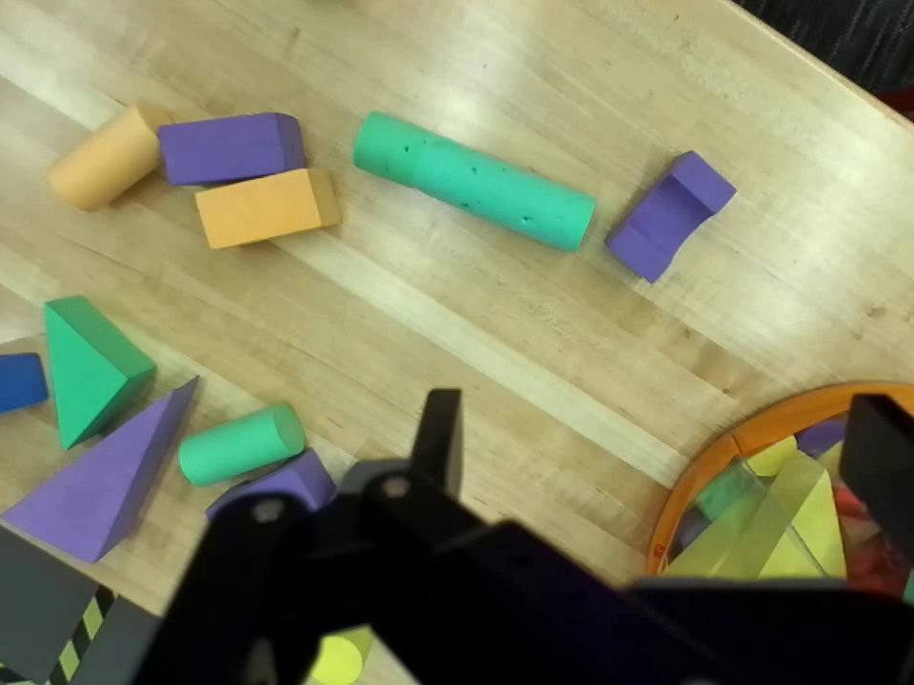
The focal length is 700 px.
> To have a horizontal scan of the image reach the purple block at pixel 236,148 only after the green cylinder at pixel 401,153, should it begin at the right or left edge? Return JSON.
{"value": "right"}
> If the hand sits mid-frame, which side of it, right or left, has more room to spare because of the purple block at pixel 236,148? Return JSON.
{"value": "right"}
